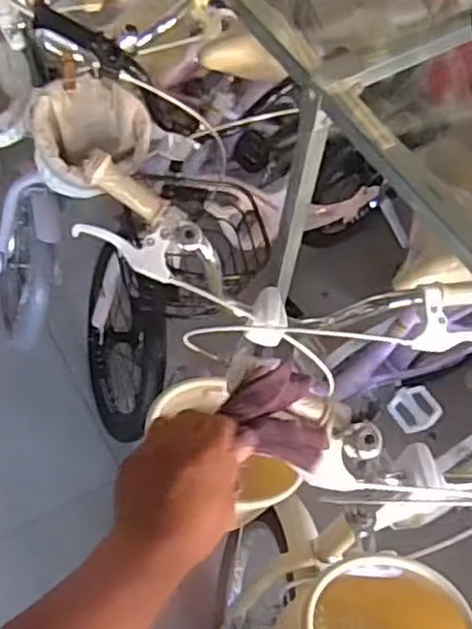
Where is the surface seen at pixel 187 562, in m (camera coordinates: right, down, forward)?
(-0.035, 0.178, 0.489)

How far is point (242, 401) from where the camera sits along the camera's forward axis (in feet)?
1.967

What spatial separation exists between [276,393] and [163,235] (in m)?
0.251

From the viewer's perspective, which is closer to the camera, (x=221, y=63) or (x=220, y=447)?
(x=220, y=447)

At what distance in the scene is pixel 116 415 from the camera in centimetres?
150.9

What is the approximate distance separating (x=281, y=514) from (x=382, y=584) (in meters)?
0.186

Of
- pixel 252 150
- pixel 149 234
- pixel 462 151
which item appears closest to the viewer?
pixel 149 234

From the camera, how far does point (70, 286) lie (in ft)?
5.134

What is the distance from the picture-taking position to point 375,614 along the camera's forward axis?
36.53 inches

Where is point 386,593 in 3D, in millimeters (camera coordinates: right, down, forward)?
(206, 383, 944)

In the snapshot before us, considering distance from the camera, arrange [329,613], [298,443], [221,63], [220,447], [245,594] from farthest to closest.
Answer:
[221,63], [245,594], [329,613], [298,443], [220,447]

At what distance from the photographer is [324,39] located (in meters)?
2.174

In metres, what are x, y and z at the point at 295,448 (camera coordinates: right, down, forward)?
(0.052, 0.117, 0.607)

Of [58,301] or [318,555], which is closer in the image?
[318,555]

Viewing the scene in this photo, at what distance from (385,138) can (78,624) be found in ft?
1.712

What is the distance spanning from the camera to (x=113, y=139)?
1.274 metres

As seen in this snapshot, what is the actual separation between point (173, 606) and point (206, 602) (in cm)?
7.6

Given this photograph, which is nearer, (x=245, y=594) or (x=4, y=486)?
(x=245, y=594)

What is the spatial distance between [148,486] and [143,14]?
1.467m

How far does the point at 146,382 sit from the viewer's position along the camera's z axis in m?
1.312

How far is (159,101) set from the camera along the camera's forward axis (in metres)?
1.072

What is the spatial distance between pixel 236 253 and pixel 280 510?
45.0cm

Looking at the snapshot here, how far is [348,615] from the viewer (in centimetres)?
92.2
